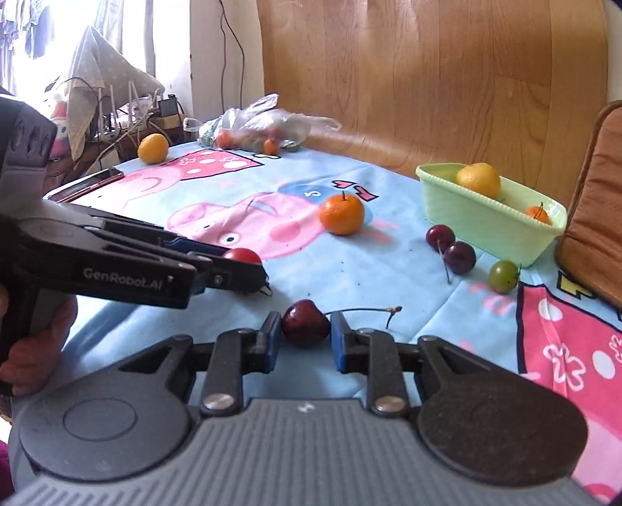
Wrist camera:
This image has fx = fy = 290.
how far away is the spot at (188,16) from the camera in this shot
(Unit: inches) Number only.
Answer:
22.6
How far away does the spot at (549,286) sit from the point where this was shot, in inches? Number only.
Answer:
7.6
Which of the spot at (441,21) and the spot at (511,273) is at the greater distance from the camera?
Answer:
spot at (441,21)
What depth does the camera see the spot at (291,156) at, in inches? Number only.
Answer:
20.2
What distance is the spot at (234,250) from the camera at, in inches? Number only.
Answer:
7.5
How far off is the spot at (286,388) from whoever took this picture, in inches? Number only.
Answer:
5.3
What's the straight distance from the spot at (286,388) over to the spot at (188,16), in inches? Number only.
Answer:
36.2
